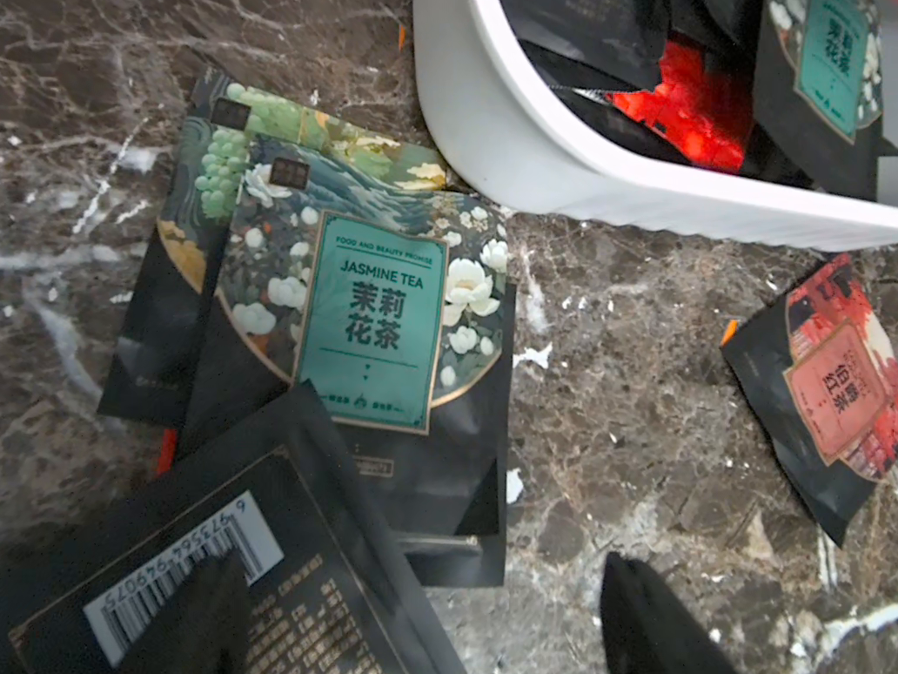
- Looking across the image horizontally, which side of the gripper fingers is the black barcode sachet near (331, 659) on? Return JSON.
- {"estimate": "left"}
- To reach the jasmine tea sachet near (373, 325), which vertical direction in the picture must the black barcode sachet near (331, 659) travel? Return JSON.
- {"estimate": "up"}
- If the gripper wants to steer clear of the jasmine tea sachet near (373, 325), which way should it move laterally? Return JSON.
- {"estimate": "right"}
